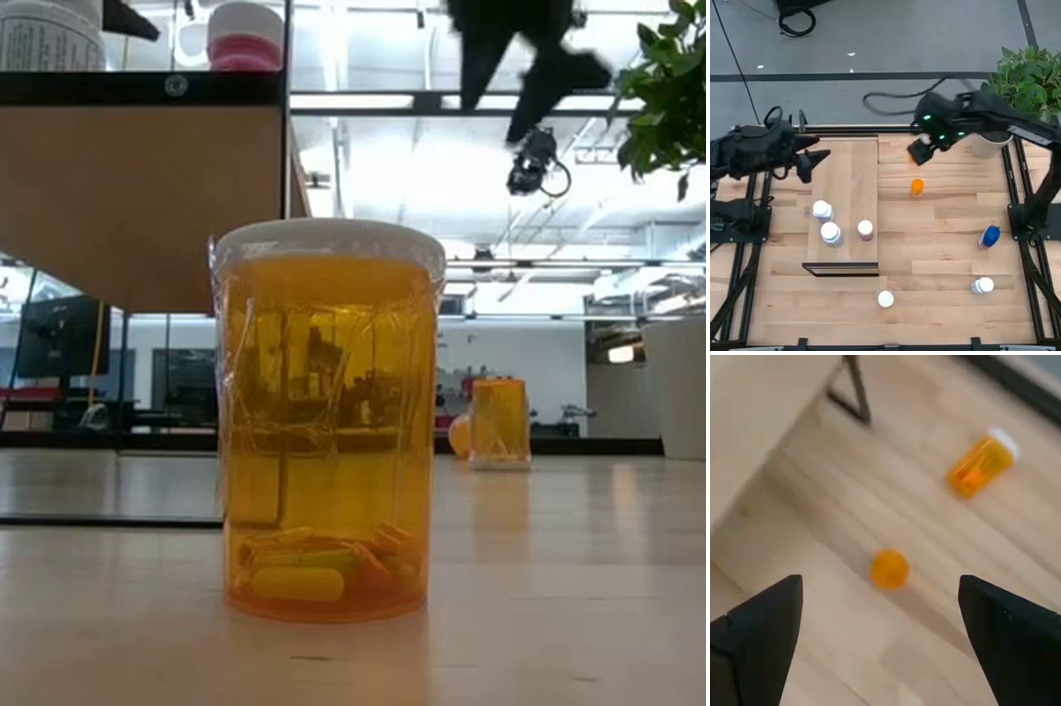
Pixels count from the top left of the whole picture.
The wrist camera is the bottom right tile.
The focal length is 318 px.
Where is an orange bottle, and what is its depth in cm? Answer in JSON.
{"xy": [888, 569], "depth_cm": 31.3}
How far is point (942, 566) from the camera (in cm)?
37.2
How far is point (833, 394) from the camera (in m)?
0.395
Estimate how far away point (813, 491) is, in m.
0.396
